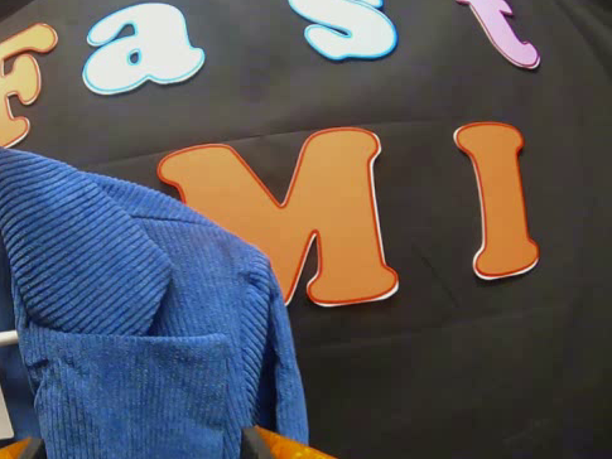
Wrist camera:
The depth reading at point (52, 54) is 0.619 m.
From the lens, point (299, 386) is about 0.246 m away.
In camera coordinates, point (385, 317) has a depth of 0.672 m.
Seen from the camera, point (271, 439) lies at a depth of 0.130 m.
